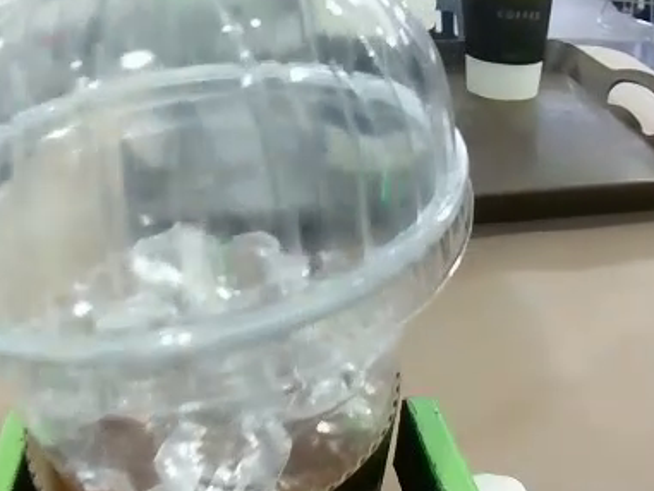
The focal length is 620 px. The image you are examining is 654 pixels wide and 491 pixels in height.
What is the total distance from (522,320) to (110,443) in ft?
0.742

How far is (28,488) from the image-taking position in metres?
0.101

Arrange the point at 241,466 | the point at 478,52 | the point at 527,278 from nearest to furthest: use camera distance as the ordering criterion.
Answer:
the point at 241,466 → the point at 527,278 → the point at 478,52

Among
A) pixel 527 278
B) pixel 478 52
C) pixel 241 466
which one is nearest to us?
pixel 241 466

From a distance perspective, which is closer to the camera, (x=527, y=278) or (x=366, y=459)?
(x=366, y=459)

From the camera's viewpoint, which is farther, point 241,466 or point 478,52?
point 478,52

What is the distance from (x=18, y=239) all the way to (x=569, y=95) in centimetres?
52.7

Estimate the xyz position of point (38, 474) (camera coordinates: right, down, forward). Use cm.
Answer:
(-4.6, 3.8, 8.8)

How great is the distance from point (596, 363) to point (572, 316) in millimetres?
32

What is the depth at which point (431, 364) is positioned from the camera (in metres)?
0.258

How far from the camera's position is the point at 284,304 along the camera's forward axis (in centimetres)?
6.5

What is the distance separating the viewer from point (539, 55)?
0.471 meters

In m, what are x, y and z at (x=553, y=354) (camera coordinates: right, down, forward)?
(0.099, 0.048, 0.257)

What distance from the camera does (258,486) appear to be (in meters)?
0.092

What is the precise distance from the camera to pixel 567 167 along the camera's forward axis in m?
0.397

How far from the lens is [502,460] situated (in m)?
0.214

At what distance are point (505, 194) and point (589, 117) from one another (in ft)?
0.663

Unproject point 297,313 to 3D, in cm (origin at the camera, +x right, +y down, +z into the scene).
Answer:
(-0.3, 0.7, 6.5)

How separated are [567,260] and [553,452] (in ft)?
0.423

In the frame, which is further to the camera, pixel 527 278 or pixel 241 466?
pixel 527 278

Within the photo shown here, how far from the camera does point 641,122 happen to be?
17.73 inches

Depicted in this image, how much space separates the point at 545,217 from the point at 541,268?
4.7cm

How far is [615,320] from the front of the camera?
272mm
